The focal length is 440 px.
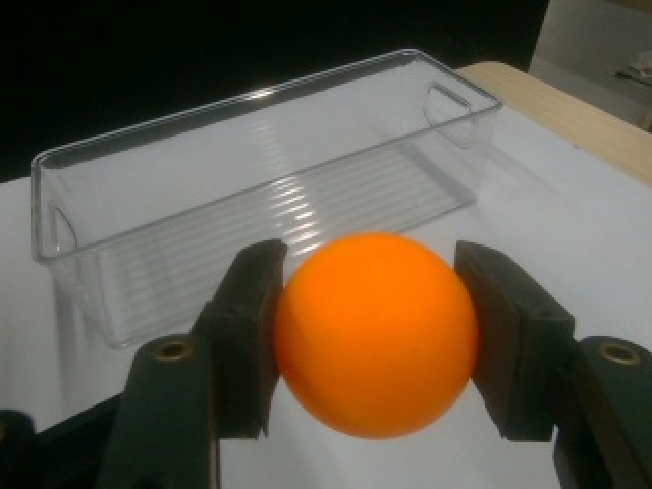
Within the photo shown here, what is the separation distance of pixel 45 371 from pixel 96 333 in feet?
0.10

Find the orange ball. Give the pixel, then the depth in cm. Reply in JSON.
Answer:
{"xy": [375, 333], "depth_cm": 6.3}

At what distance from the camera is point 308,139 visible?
0.33 m

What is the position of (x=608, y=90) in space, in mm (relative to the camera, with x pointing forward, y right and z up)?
(1739, 1118, 610)

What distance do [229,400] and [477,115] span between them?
0.23 meters

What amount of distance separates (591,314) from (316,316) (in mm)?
227

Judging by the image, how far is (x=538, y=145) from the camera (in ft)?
1.14

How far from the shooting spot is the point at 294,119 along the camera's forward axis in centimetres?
30.9

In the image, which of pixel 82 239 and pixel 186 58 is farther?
pixel 186 58

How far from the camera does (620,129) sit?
15.51 inches

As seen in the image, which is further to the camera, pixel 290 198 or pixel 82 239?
pixel 82 239

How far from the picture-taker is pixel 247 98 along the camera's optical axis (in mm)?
284

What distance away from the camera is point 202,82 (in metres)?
0.95

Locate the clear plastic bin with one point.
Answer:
(253, 184)

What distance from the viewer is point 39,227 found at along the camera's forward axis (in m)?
0.21

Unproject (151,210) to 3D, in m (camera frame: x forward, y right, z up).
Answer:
(0.303, -0.119, 0.023)

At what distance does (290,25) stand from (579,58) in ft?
5.27

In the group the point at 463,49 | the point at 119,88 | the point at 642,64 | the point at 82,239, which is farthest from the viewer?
the point at 642,64

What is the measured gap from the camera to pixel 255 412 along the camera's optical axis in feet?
0.22
